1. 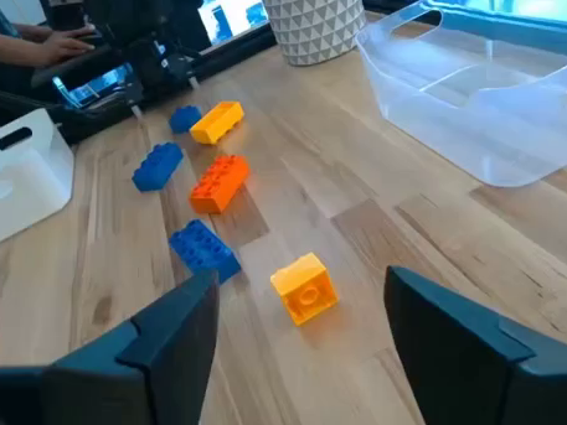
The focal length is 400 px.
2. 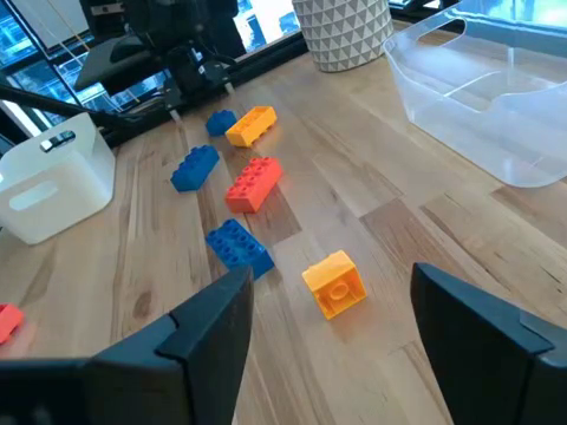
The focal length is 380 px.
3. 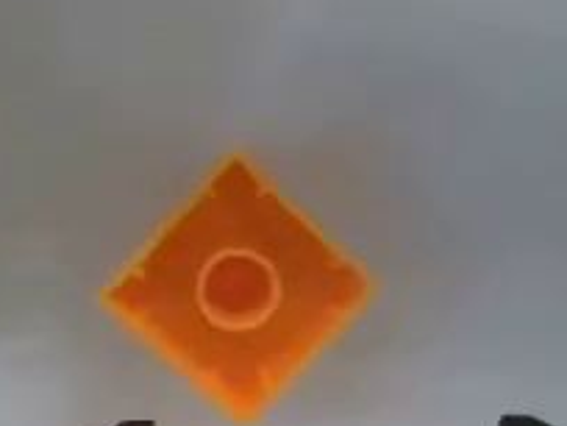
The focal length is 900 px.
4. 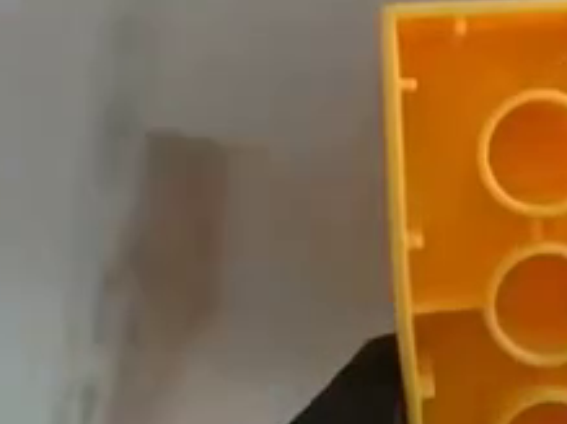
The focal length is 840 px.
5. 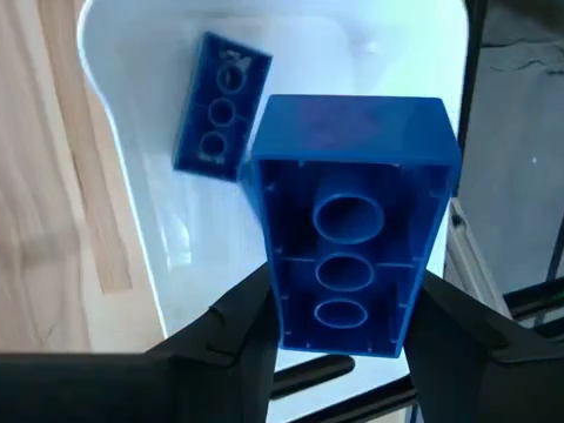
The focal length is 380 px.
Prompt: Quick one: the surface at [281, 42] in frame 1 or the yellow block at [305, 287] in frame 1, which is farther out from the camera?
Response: The surface at [281, 42] in frame 1

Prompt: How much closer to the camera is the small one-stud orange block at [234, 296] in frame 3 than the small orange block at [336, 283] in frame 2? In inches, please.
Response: 4 inches

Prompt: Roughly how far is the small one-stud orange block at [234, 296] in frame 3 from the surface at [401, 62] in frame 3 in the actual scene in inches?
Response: Approx. 2 inches

